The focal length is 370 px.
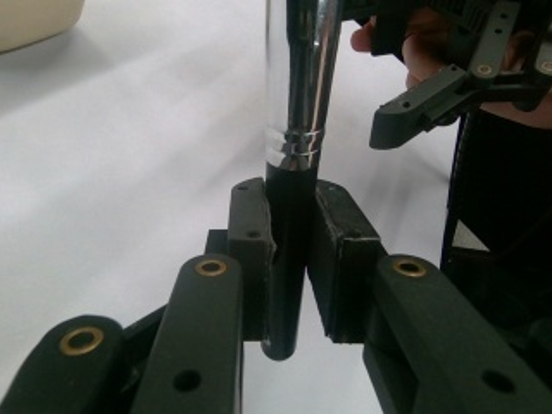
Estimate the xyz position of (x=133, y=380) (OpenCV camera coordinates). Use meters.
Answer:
(-0.024, 0.029, 0.060)

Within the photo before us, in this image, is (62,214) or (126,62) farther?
(126,62)

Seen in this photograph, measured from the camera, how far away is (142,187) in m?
0.184

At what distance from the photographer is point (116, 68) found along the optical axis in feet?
0.707

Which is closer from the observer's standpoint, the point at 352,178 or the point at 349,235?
the point at 349,235

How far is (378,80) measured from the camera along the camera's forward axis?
41.2 centimetres

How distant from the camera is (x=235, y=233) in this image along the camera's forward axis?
0.080 meters

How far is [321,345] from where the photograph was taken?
0.196 m

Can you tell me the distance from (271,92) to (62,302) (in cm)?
11.7

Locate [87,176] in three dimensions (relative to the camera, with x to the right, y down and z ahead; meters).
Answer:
(-0.090, -0.014, 0.170)

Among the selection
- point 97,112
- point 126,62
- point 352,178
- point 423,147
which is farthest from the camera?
point 423,147

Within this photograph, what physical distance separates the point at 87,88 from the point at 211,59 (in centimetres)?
10.3

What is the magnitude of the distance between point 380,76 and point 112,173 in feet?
1.092

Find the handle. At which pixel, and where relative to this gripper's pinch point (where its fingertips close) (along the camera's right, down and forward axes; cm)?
[288, 259], offset (0.2, 0.7, -1.5)

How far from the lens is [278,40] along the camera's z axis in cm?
7.5

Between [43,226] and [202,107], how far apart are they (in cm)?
12.6

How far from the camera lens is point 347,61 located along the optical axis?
0.395m

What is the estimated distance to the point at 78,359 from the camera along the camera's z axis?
5.1cm
